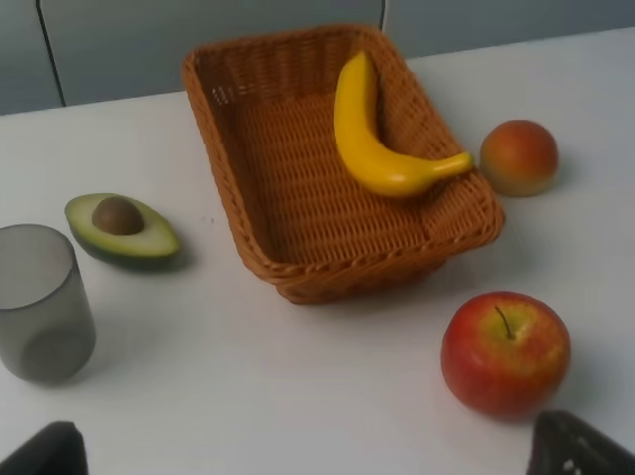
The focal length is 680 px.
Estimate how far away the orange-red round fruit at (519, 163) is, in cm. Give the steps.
Real size ≈ 6.6 cm
Opposite edges: (519, 120), (519, 197)
Apparent size = 197 - 120 = 77 px
Depth = focal length · real size / apparent size = 680 · 6.6 / 77 = 58.3 cm
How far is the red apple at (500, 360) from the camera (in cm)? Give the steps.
Real size ≈ 8.1 cm
Opposite edges: (476, 410), (532, 298)
Apparent size = √((532 - 476)² + (410 - 298)²) = 125 px
Depth = focal length · real size / apparent size = 680 · 8.1 / 125 = 44.1 cm
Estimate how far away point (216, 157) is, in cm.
52.8
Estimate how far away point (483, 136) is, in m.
0.657
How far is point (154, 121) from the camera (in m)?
0.653
